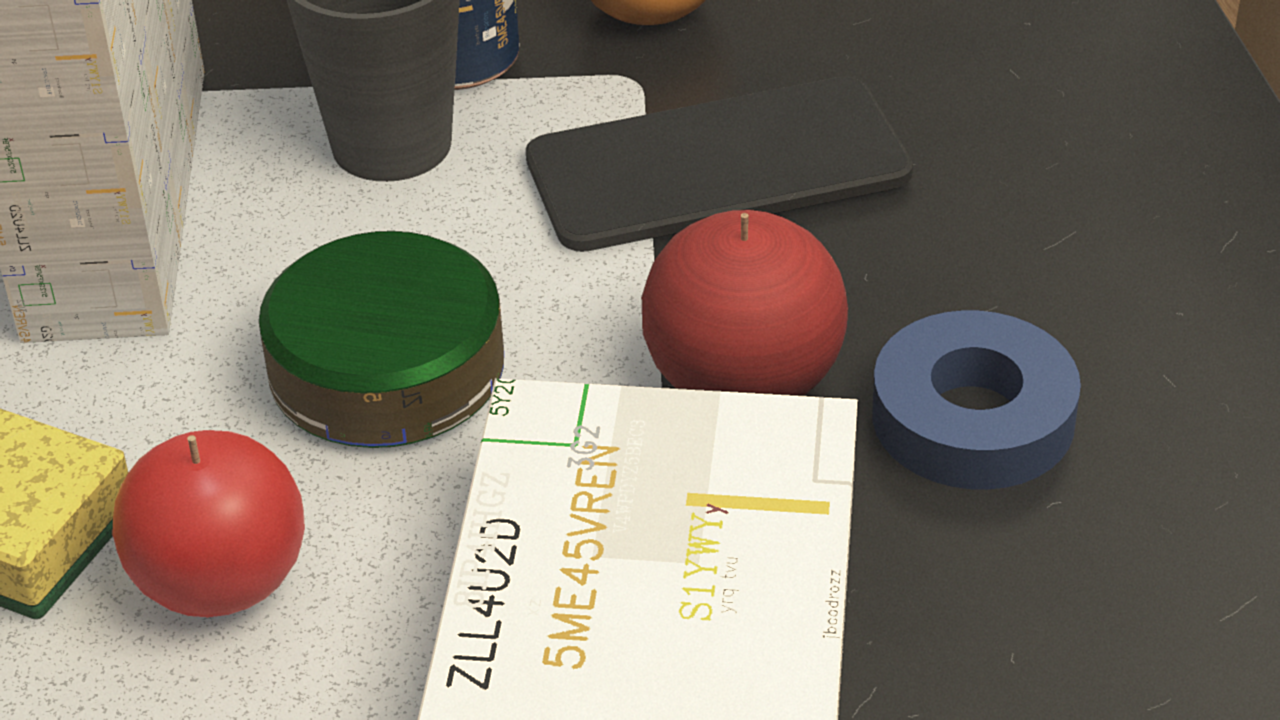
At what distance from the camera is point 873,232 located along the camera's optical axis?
0.925m

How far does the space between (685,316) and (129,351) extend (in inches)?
8.44

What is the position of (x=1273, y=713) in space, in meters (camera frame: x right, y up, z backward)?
(0.197, -0.110, -0.748)

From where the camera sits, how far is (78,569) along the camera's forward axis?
0.798 m

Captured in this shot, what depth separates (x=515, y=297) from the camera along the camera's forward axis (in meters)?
0.900

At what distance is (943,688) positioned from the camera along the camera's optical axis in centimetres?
75.9

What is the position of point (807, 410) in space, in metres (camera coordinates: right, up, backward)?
(0.055, -0.017, -0.787)

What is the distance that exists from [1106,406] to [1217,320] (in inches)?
2.54

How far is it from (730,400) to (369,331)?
13.3cm

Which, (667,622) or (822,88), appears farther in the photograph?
(822,88)

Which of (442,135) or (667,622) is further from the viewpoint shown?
(442,135)

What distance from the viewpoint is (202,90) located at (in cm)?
100.4

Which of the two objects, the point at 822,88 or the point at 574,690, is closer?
the point at 574,690

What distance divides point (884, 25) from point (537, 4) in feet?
0.493

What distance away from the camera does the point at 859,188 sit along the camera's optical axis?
36.79 inches

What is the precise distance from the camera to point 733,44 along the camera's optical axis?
101.9 centimetres

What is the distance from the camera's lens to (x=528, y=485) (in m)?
0.765

